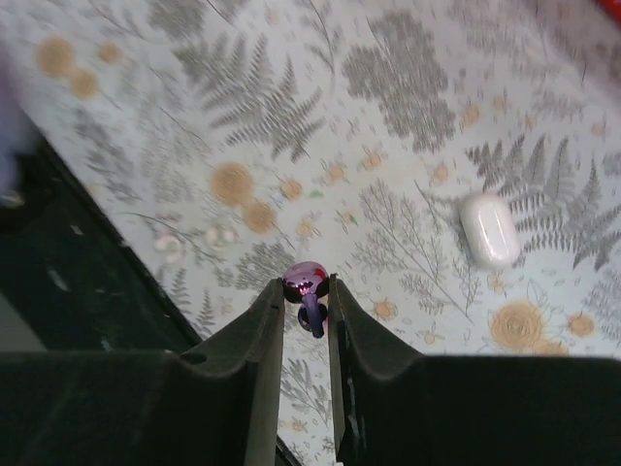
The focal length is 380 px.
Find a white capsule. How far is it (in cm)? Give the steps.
Location: (486, 217)
Endpoints: (478, 195), (502, 267)
Size in the image = sqrt((502 - 478)^2 + (267 - 195)^2) = 76 px
Actual size: about 6.3 cm
Distance = focal length * actual size / size in the image = 380 * 6.3 / 76 = 31.5 cm
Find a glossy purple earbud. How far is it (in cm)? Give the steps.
Location: (305, 281)
Endpoints: (305, 262), (305, 328)
Size in the image = 328 - 262 = 66 px
Actual size: about 2.4 cm
Distance = focal length * actual size / size in the image = 380 * 2.4 / 66 = 13.8 cm
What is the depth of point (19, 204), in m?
0.37
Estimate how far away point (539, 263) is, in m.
0.34
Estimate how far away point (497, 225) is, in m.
0.32
